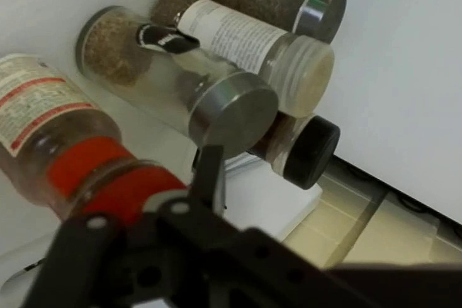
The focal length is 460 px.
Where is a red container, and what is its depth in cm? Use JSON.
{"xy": [37, 131], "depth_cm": 17.0}
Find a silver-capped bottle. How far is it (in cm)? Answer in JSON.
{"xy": [169, 74], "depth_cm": 20.8}
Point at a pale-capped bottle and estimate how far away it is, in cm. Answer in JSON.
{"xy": [258, 49], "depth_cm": 24.6}
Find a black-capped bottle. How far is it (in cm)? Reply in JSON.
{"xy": [304, 150], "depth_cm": 29.7}
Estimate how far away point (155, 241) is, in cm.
11.1
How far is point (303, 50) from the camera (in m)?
0.242
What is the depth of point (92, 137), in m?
0.170
